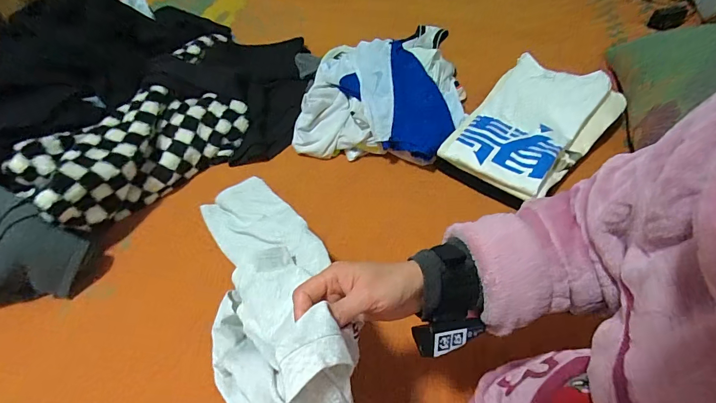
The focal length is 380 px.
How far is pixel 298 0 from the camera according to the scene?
4.105 ft

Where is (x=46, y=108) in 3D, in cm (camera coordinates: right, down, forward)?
(-59.9, -17.8, 73.7)

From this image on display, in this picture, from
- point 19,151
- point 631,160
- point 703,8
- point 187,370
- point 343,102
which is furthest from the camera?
point 703,8

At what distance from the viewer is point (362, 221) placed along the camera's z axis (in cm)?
82.1

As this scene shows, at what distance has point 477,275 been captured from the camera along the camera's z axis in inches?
14.16

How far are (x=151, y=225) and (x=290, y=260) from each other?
32.1cm

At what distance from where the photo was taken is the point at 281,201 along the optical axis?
701 mm

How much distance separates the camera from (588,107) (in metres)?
0.77

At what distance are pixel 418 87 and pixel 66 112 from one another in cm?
71.6

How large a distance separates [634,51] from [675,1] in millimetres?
370

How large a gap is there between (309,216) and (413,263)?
48.9 cm

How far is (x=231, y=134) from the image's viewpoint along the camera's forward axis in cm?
80.5

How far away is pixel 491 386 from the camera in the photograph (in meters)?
0.45

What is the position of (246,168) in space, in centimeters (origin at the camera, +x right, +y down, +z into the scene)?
(-23.4, -6.9, 80.1)

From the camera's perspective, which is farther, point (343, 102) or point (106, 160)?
point (343, 102)

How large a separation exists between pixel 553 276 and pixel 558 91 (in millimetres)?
551

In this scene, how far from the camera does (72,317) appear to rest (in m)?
0.59

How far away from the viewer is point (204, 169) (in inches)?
31.21

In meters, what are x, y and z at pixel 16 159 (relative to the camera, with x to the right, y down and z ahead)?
(-0.549, -0.068, 0.616)

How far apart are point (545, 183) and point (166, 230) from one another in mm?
677

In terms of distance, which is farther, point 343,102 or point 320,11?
point 320,11

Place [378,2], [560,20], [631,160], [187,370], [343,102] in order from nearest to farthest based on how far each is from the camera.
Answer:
[631,160], [187,370], [343,102], [560,20], [378,2]

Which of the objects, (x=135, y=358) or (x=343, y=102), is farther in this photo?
(x=343, y=102)
